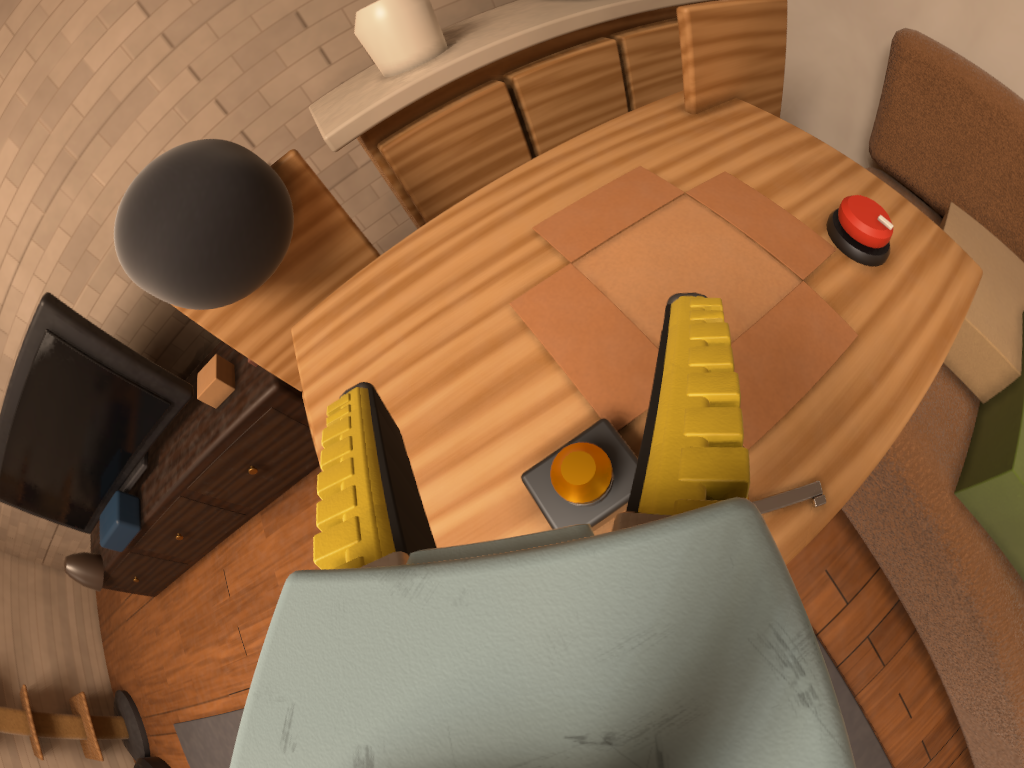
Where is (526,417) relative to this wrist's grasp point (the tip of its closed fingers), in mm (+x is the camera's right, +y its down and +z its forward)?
(13, 41, 293)

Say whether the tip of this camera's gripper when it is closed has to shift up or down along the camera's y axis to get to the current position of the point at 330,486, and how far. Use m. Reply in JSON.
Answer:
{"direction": "down", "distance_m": 0.031}

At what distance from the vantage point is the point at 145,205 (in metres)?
0.341

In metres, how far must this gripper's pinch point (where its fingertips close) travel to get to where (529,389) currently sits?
0.307

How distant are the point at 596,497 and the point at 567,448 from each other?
0.159ft

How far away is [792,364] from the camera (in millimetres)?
357

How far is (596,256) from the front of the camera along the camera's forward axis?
0.497 meters

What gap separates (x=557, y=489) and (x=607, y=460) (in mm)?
47

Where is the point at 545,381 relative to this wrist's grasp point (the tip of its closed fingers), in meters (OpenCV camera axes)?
(0.035, 0.002, 0.305)

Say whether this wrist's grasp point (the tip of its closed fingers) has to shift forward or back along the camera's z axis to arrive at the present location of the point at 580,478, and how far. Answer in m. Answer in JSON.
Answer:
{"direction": "forward", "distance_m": 0.158}

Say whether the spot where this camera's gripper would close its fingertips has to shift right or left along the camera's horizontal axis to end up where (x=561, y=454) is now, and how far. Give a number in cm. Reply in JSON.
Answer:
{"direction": "right", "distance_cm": 3.8}

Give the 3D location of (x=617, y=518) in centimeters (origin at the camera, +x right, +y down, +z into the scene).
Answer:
(1.7, 2.2, 6.0)

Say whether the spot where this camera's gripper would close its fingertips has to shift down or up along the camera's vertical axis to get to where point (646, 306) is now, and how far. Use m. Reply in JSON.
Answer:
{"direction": "up", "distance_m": 0.088}

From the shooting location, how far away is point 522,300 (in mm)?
497

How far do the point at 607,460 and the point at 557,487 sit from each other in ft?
0.153

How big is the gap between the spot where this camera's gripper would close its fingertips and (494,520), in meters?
0.293

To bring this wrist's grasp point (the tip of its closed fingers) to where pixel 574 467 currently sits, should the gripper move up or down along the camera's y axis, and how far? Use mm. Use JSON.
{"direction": "down", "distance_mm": 70}

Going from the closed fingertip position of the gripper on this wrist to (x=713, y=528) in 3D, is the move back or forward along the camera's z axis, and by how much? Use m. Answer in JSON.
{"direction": "back", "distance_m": 0.097}

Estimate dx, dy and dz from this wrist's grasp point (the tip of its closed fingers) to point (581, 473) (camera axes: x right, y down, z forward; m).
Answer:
(0.051, 0.075, 0.160)

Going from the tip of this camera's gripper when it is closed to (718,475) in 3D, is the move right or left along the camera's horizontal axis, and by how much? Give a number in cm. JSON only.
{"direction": "right", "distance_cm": 3.2}
